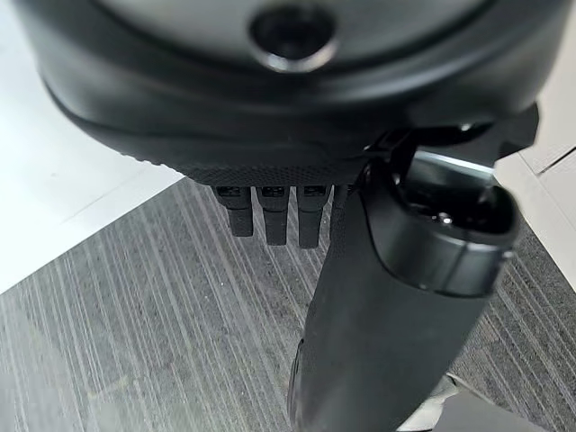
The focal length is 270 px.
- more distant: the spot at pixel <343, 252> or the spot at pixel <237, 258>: spot at pixel <237, 258>
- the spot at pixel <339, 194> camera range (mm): 118
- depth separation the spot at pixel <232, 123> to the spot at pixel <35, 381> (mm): 548
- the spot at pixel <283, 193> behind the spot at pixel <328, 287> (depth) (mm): 38
